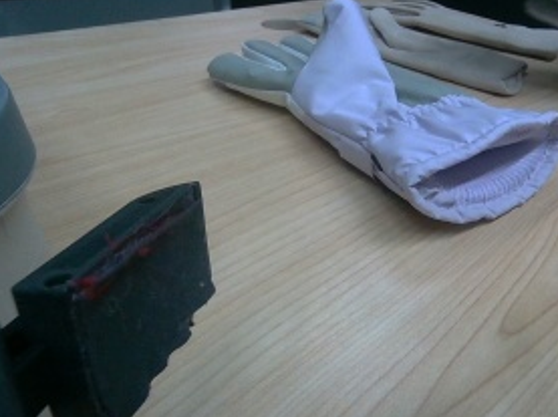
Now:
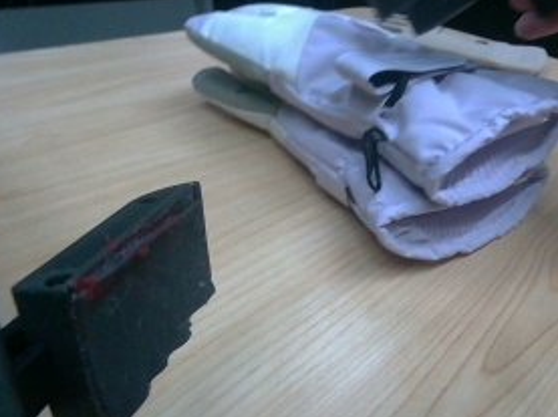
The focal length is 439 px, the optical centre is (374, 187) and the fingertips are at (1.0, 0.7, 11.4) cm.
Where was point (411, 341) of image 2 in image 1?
[430, 303]
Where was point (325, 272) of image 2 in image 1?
[346, 238]
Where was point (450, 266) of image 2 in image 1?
[472, 232]
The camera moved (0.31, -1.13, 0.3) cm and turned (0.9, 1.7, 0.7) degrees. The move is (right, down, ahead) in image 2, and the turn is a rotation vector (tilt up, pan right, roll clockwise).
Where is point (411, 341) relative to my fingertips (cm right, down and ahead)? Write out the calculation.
Match in image 1: (430, 303)
Lens distortion: small
Without the rotation = (430, 303) rotated by (-0.9, -1.7, -0.7) degrees = (418, 309)
Shift in y = 309 − 341 = -32 px
Pixels from centre = 309 − 187 = 122 px
Depth = (focal length × move down − pixels from centre × move ahead) ÷ shift = (439 × (-1.13) − 122 × 0.3) ÷ (-32) = (-496.07 − 36.6) ÷ (-32) = -532.67 ÷ (-32) = 16.6 cm
Right of the camera = (x − centre x) × depth ÷ focal length = (411 − 374) × 16.6 ÷ 439 = 1.4 cm
Down from the camera = (y − centre y) × depth ÷ focal length = (341 − 187) × 16.6 ÷ 439 = 5.8 cm
From the fingertips = (right, down, depth) − fingertips = (1.4, 5.8, 16.6) − (1.0, 0.7, 11.4) = (0.4, 5.1, 5.2) cm
Between the fingers? no
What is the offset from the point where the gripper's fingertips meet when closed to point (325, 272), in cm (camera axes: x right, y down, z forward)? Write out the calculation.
Match in image 1: (346, 238)
Lens distortion: small
Without the rotation = (346, 238) rotated by (-0.9, -1.7, -0.7) degrees = (333, 246)
Shift in y = 246 − 272 = -26 px
Pixels from centre = 246 − 187 = 59 px
Depth = (focal length × move down − pixels from centre × move ahead) ÷ shift = (439 × (-1.13) − 59 × 0.3) ÷ (-26) = (-496.07 − 17.7) ÷ (-26) = -513.77 ÷ (-26) = 19.8 cm
Right of the camera = (x − centre x) × depth ÷ focal length = (325 − 374) × 19.8 ÷ 439 = -2.2 cm
Down from the camera = (y − centre y) × depth ÷ focal length = (272 − 187) × 19.8 ÷ 439 = 3.8 cm
From the fingertips = (right, down, depth) − fingertips = (-2.2, 3.8, 19.8) − (1.0, 0.7, 11.4) = (-3.2, 3.1, 8.4) cm
Between the fingers? no
